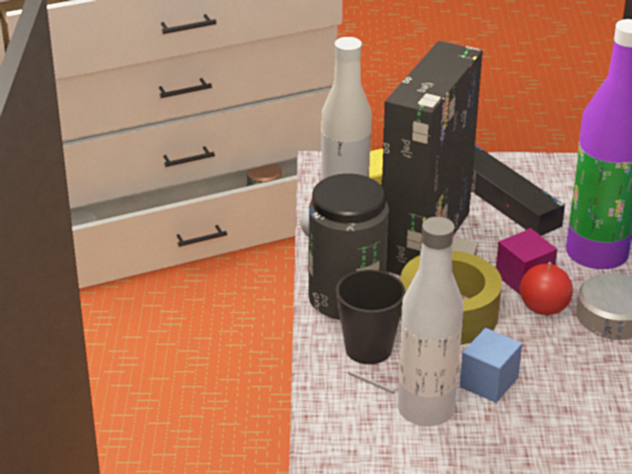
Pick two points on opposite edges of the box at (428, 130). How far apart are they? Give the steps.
Physical span ≈ 24.8 cm
Edges: (419, 254), (436, 42)
Apparent span = √((436 - 419)² + (254 - 42)²) = 213 px
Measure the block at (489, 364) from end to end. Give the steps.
Physical span ≈ 6.7 cm
Edges: (477, 394), (502, 336)
Apparent span = √((502 - 477)² + (394 - 336)²) = 63 px
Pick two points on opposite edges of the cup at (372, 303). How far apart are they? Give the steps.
Physical span ≈ 10.2 cm
Edges: (367, 270), (381, 363)
Apparent span = √((381 - 367)² + (363 - 270)²) = 94 px
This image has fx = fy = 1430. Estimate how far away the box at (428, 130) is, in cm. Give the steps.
Depth = focal length × physical span / apparent span = 1430 × 24.8 / 213 = 166.5 cm
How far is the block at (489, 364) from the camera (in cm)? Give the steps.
Depth = focal length × physical span / apparent span = 1430 × 6.7 / 63 = 152.1 cm
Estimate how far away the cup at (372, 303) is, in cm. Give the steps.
Depth = focal length × physical span / apparent span = 1430 × 10.2 / 94 = 155.2 cm
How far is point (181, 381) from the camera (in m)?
2.647
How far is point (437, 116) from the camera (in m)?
1.563
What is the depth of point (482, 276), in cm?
161.1
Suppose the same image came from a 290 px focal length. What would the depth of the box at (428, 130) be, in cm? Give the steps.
Depth = focal length × physical span / apparent span = 290 × 24.8 / 213 = 33.8 cm
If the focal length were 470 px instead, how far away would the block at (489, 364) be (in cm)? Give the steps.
Depth = focal length × physical span / apparent span = 470 × 6.7 / 63 = 50.0 cm
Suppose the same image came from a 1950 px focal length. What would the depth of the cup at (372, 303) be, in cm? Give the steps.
Depth = focal length × physical span / apparent span = 1950 × 10.2 / 94 = 211.6 cm
